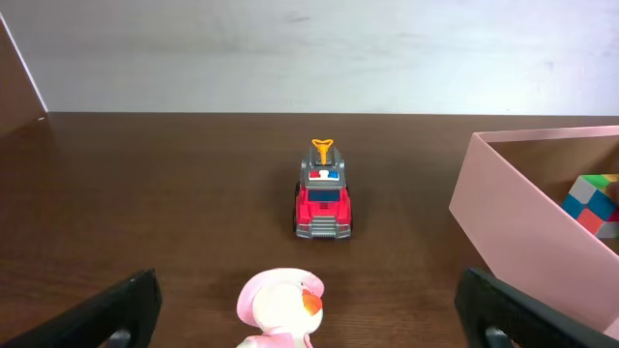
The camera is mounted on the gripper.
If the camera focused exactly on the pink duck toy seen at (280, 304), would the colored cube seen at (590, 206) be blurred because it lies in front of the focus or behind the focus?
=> behind the focus
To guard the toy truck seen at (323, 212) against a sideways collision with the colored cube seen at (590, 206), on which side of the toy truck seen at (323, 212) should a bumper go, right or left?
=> right
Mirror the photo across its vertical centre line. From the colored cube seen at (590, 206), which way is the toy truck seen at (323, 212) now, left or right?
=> right
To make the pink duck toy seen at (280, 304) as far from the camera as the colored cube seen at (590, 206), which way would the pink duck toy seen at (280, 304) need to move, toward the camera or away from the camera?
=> away from the camera
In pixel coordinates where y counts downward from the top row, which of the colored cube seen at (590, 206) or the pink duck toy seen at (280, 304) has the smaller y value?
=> the colored cube
